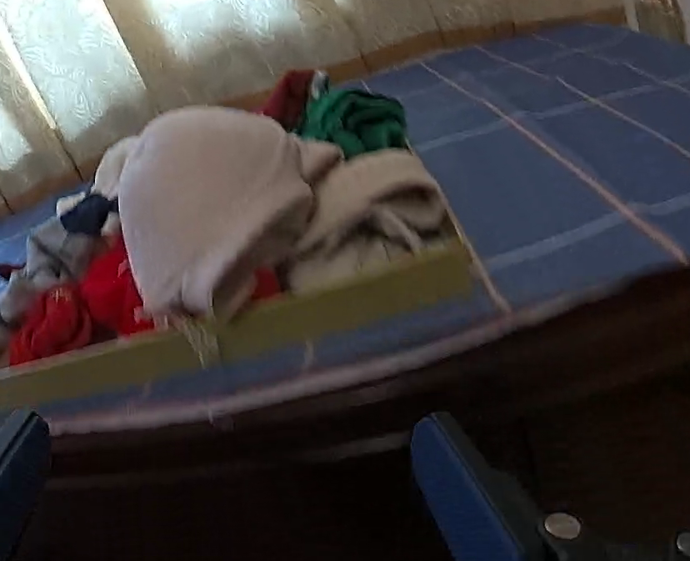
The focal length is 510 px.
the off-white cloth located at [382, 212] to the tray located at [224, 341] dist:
99 millimetres
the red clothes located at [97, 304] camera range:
278 millimetres
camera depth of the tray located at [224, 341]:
241 millimetres
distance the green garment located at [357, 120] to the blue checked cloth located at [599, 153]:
171 millimetres
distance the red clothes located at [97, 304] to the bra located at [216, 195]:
115 millimetres
